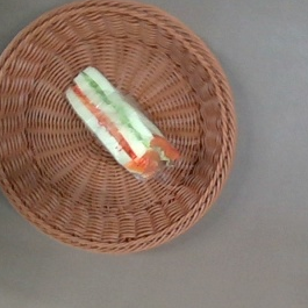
Q1. What's the distance between the sandwich at (121, 122) and the basket at (40, 192), in centimeters?
A1. 16.9 cm

Q2. How much distance lies between the point at (141, 167) and the point at (234, 113), point to point, in centimeters?
A2. 12.9 cm

Q3. What distance is the point at (167, 31) from the camera at, in centimeters?
A3. 50.4 cm

Q4. Which sits closer to the camera, the sandwich at (121, 122) or the basket at (40, 192), in this frame?
A4. The sandwich

Q5. How far into the scene is the point at (234, 113), counting from the camera, in centimeters?
A5. 51.1 cm

Q6. Is the point at (19, 39) nearer the camera than the point at (220, 275) is? Write 1 for yes and 0 for no.
A6. 1

